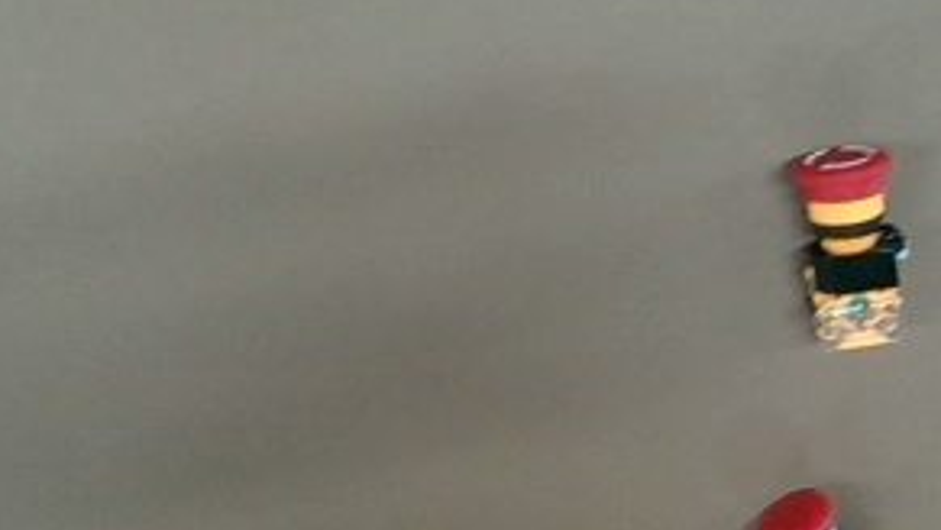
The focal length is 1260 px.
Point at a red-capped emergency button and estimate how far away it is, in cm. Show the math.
Position in the image: (848, 172)
Opposite edges: (793, 174), (890, 174)
Size in pixels = 890 - 793 = 97 px
Actual size ~ 3.7 cm
Depth = focal length * actual size / size in pixels = 1260 * 3.7 / 97 = 48.1 cm
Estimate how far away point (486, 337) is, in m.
0.537
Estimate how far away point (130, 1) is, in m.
0.502
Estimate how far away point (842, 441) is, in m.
0.544
